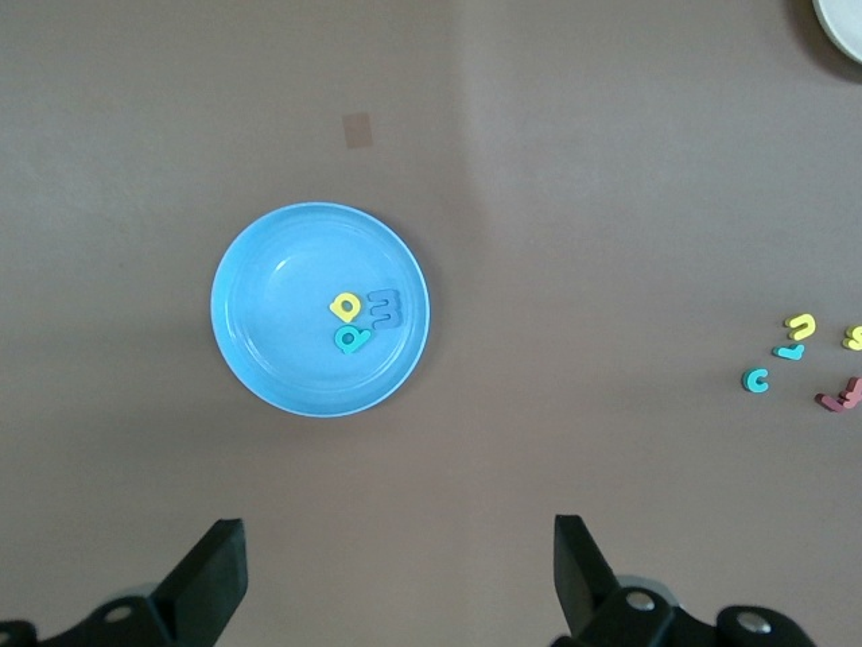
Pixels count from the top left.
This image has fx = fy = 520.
My hand camera: how far up or down to the blue plate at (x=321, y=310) from my aim?
Answer:
That's 5.1 cm up, gripper frame.
How far left/right must the TCP travel to sit in line with the blue plate?
Answer:
Maybe 9.8 cm to the left.
Would the hand remain short of the blue plate following a 53 cm forward move along its axis?
Answer:
nope
